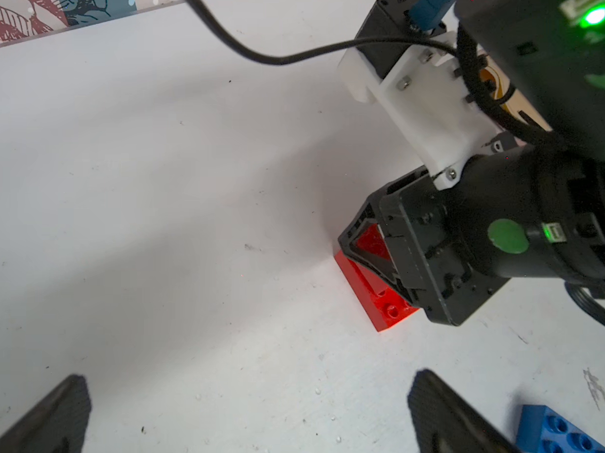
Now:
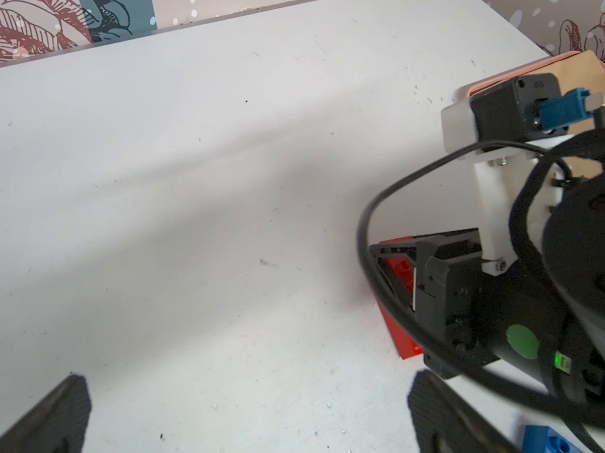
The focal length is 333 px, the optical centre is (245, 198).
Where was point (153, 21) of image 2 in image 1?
[132, 1]
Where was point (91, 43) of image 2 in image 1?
[67, 27]
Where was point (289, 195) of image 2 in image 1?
[275, 177]
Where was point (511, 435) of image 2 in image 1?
[507, 420]
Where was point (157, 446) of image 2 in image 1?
[139, 439]
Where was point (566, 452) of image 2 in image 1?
[564, 431]
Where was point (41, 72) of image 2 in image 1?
[14, 58]
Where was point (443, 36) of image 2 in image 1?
hidden
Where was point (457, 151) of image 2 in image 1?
moved
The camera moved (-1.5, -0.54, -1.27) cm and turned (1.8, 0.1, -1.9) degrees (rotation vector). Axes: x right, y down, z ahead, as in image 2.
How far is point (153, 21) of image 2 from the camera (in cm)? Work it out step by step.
In image 1: (132, 1)
Lens distortion: small, but non-square pixels can throw off triangulation
Estimated depth ≈ 45.9 cm
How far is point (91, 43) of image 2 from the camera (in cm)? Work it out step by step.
In image 1: (67, 27)
Lens distortion: small, but non-square pixels can throw off triangulation
Estimated depth ≈ 43.8 cm
